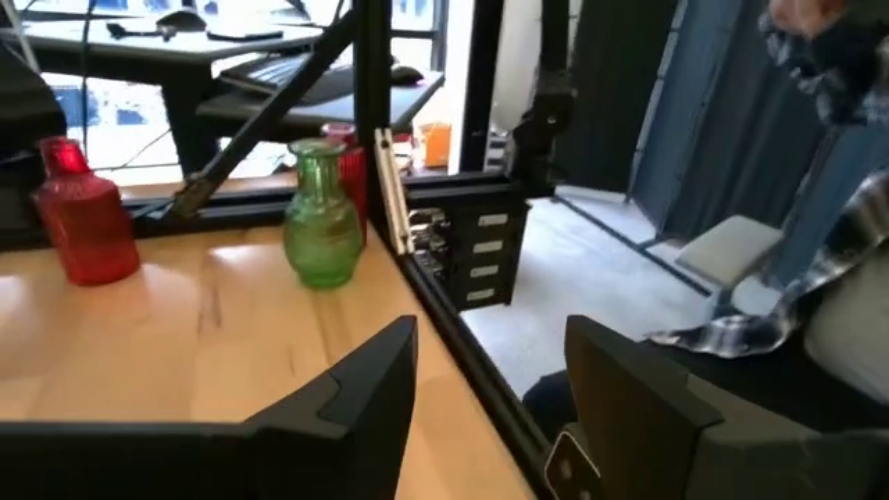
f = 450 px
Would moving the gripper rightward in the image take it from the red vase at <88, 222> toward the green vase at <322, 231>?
yes

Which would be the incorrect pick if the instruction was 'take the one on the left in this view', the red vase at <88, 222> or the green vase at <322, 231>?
the green vase

